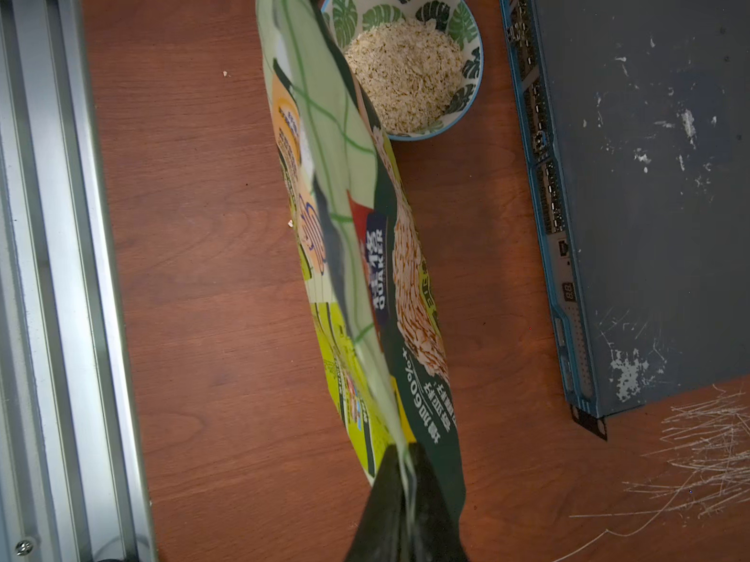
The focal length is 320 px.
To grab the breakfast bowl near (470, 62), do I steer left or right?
right
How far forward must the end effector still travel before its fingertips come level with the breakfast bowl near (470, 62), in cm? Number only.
22.9
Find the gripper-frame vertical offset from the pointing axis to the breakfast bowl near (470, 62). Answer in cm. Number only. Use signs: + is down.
-11.8
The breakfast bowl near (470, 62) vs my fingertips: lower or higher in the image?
higher
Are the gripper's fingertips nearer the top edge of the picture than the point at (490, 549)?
yes
